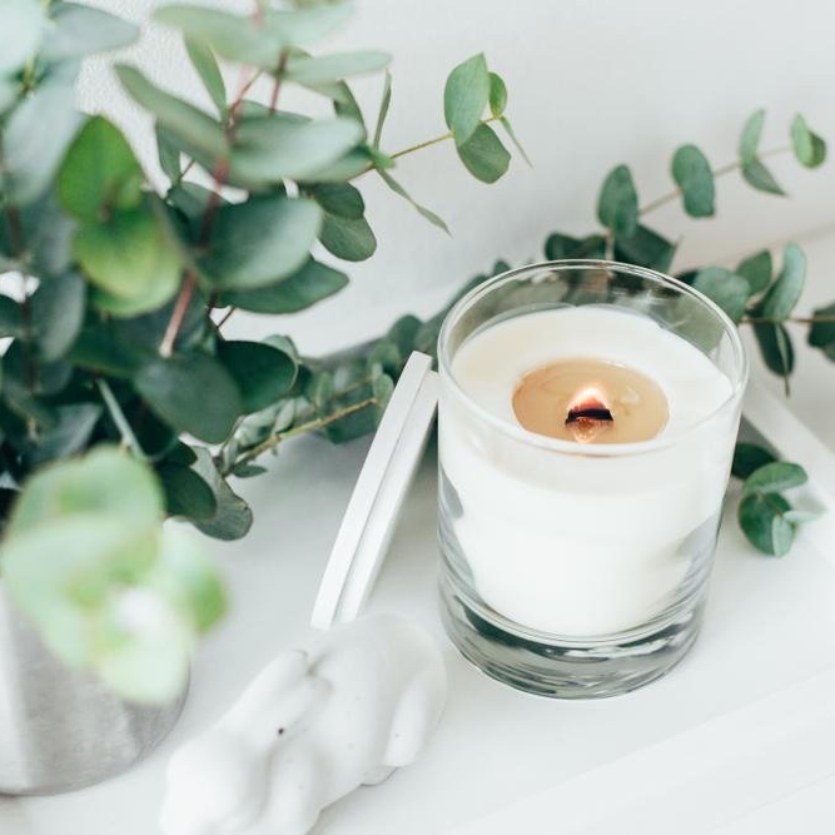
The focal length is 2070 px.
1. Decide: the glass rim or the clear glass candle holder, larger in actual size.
The clear glass candle holder, at its longest.
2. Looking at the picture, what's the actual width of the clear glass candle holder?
7.7 centimetres wide.
